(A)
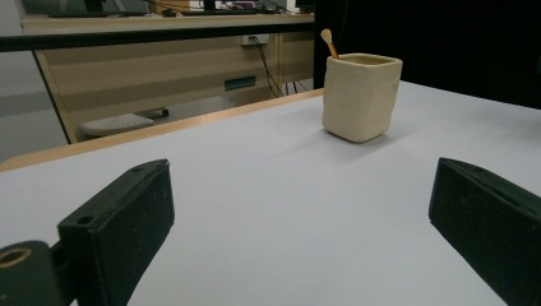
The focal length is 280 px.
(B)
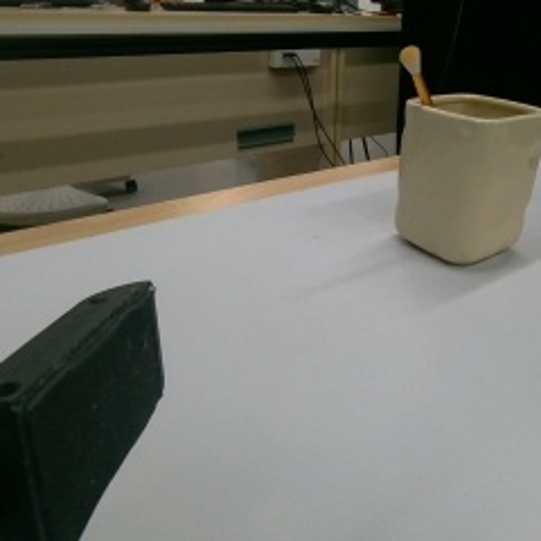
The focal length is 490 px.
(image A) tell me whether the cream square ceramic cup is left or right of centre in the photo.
Right.
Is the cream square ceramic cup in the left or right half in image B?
Right.
